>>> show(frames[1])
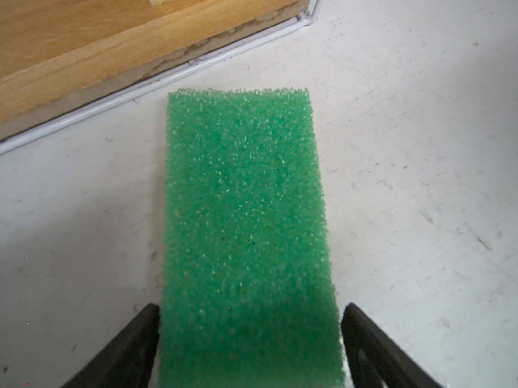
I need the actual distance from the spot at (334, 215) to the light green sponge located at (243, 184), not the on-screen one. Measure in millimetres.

51

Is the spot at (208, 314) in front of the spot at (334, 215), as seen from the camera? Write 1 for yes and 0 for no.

1

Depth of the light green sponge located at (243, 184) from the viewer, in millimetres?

96

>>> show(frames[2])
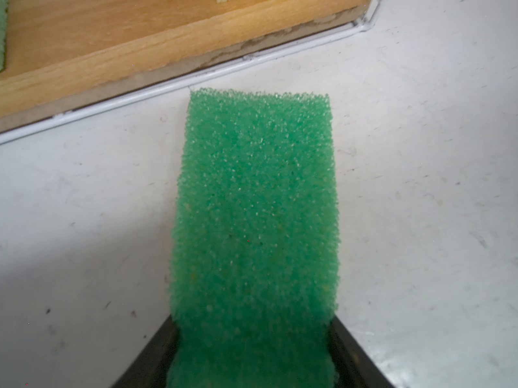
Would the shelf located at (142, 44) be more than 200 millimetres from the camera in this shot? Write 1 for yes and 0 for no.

0

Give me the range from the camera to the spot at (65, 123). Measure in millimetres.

111

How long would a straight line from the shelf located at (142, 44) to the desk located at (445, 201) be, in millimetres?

165

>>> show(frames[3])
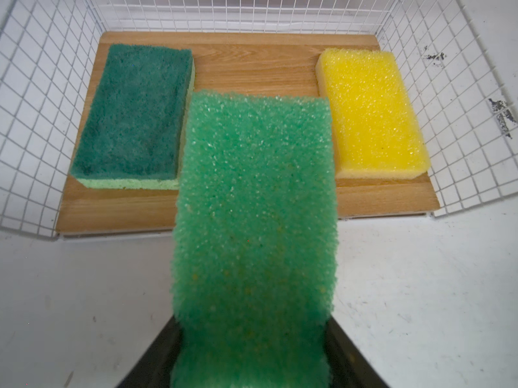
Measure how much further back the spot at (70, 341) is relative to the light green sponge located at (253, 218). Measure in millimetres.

54

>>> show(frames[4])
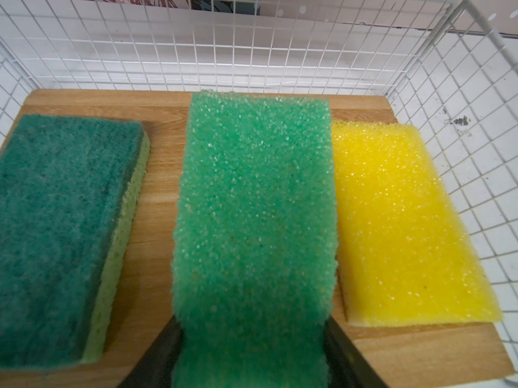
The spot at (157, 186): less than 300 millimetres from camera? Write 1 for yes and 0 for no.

1

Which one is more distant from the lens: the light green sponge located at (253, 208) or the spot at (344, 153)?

spot at (344, 153)

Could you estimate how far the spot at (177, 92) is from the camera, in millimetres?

170

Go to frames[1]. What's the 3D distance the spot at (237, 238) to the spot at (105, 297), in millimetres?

64

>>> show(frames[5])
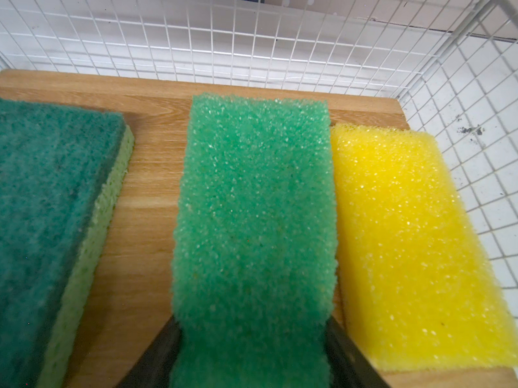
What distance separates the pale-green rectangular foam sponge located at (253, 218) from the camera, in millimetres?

85

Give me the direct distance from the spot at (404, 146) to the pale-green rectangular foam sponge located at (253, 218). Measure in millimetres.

108

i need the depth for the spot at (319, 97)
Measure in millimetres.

169

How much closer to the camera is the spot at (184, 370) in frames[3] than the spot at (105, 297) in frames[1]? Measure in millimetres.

21

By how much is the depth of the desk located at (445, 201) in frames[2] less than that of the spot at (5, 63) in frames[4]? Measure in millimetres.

29

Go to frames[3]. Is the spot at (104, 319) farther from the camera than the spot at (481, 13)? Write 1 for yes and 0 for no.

0

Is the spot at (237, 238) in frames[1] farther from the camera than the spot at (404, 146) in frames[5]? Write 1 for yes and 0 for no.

0

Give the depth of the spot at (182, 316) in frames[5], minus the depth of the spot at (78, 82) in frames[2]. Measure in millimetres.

-29

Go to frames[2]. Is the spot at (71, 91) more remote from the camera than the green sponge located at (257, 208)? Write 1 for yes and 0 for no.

1

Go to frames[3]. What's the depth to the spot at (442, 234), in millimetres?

192

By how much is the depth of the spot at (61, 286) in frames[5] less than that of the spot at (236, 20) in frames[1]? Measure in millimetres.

35

